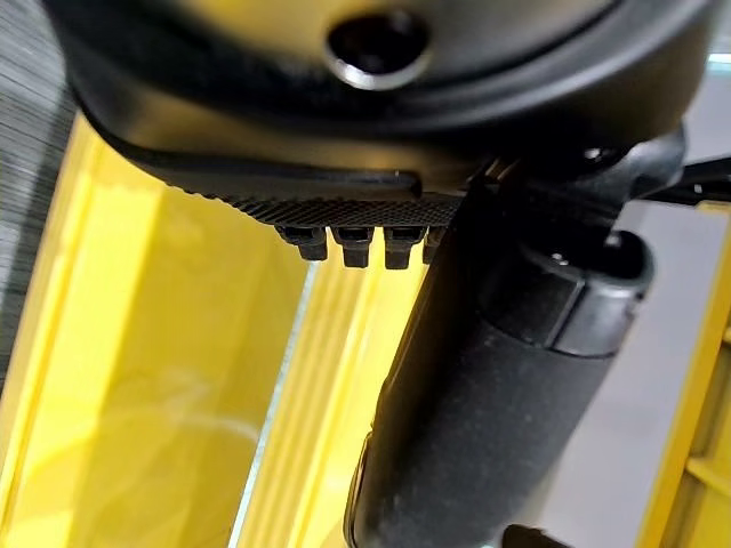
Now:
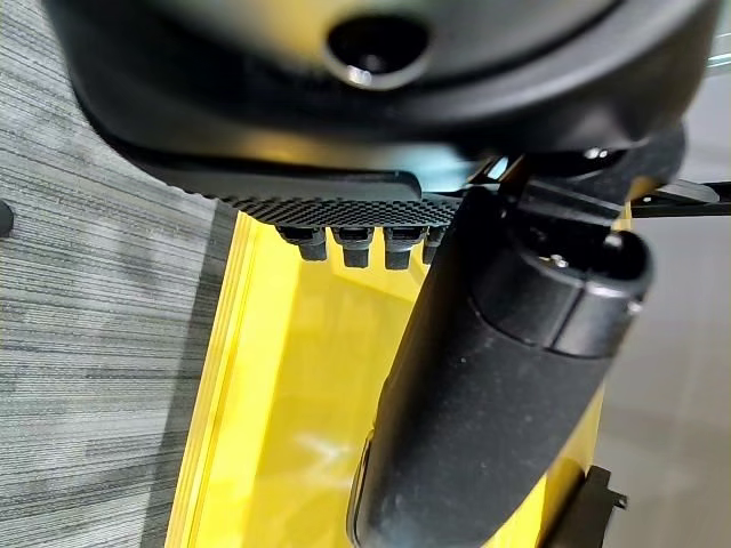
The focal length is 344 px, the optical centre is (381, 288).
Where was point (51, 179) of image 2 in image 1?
out of view
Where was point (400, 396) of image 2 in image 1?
on the gripper
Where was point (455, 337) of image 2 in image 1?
on the gripper
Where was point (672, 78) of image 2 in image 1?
on the gripper
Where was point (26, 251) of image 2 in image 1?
out of view
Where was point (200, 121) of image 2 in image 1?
on the gripper
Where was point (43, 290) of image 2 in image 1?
out of view
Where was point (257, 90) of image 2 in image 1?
on the gripper
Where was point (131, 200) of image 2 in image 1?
out of view
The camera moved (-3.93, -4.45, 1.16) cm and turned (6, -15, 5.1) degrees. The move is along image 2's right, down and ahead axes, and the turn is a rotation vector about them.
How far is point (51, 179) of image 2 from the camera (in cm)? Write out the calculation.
Match in image 1: out of view, so can't triangulate
Depth ≈ 46.2 cm
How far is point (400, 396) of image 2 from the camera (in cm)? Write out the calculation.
Match in image 1: it moves with the camera, so can't triangulate
Depth ≈ 7.0 cm
